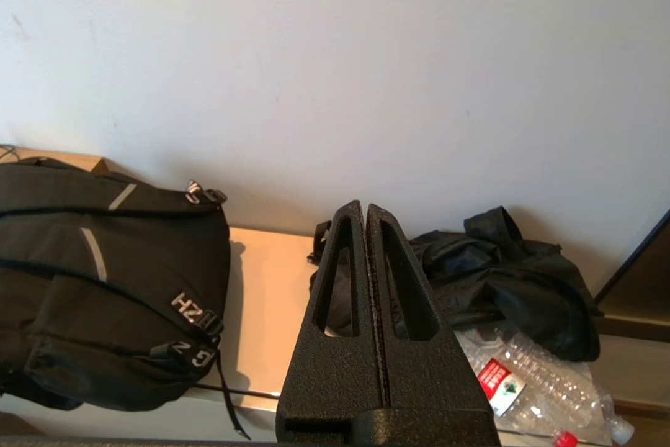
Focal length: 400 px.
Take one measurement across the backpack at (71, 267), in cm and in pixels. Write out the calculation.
Real span ≈ 31.2 cm
Opposite edges: (46, 406), (90, 171)
Span in the image = √((90 − 46)² + (406 − 171)²) = 239 px
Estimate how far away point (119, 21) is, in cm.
55.7
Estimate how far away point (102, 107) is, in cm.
66.3
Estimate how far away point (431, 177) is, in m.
0.683
